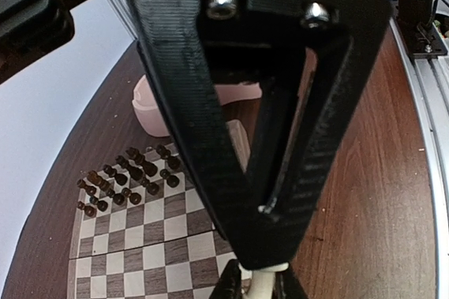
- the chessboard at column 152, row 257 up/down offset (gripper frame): Down 14.7 centimetres
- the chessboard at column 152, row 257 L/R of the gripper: Left
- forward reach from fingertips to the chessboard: 11.5 centimetres
